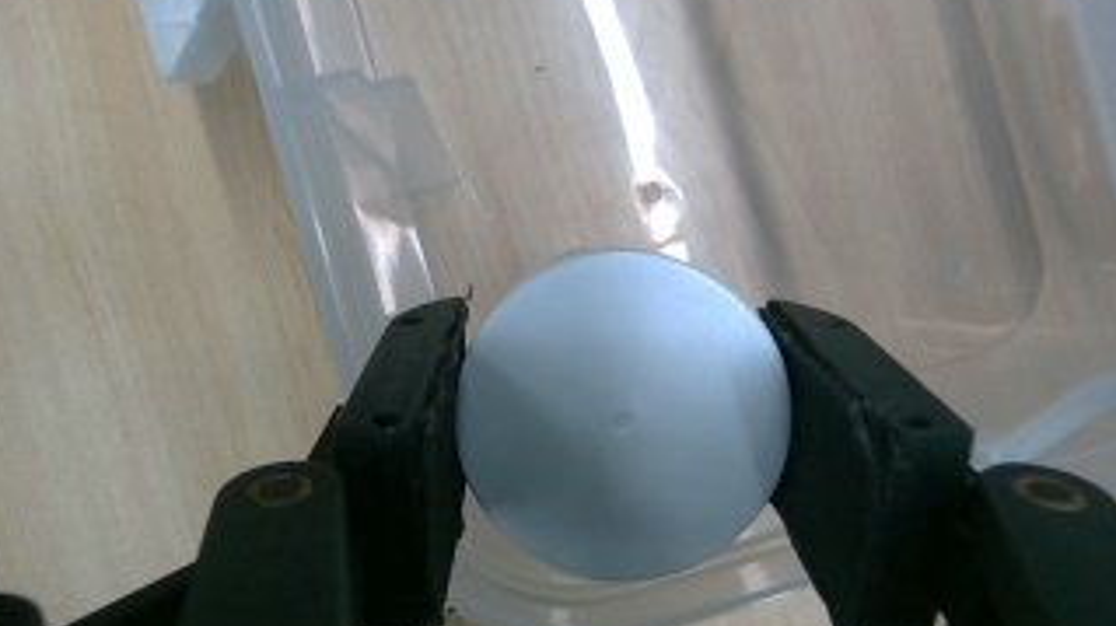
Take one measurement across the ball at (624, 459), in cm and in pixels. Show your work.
Physical span ≈ 3.7 cm
Opposite edges: (624, 253), (624, 582)
Span in pixels = 582 − 253 = 329 px
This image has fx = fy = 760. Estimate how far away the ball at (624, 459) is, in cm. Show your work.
Depth = focal length × physical span ÷ span in pixels = 760 × 3.7 ÷ 329 = 8.5 cm
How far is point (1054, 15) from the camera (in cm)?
22.4
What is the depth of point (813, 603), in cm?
22.5
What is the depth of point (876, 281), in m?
0.224
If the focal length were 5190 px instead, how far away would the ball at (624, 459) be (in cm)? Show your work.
Depth = focal length × physical span ÷ span in pixels = 5190 × 3.7 ÷ 329 = 58.4 cm
